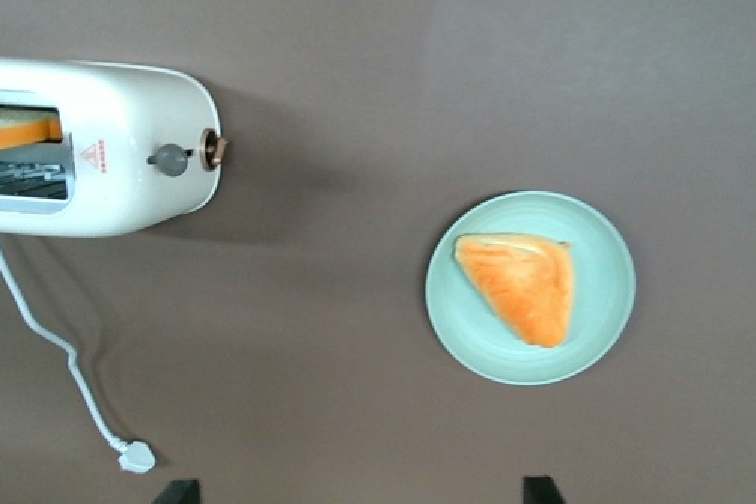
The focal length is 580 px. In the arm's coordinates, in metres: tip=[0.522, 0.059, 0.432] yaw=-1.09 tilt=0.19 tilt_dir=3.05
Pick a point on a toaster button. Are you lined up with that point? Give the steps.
Toaster button: pixel (169, 160)
Going straight down, the gripper lands at: (442, 204)
Error right in the image ≈ -0.198 m
Error up in the image ≈ 0.058 m
Image right, in the arm's axes = (cos(yaw), sin(yaw)) = (cos(-1.09), sin(-1.09)) = (0.462, -0.887)
Image up, in the arm's axes = (-sin(yaw), cos(yaw)) = (0.887, 0.462)
Move = error right × image right + error up × image up = -0.198 × (0.462, -0.887) + 0.058 × (0.887, 0.462) = (-0.040, 0.202) m
Goal = tip + move = (0.522, 0.059) + (-0.040, 0.202) = (0.482, 0.261) m
Distance to move = √((-0.040)² + 0.202²) = 0.206 m
Lined up (within 0.02 m)? 0.206 ≥ 0.02, so no
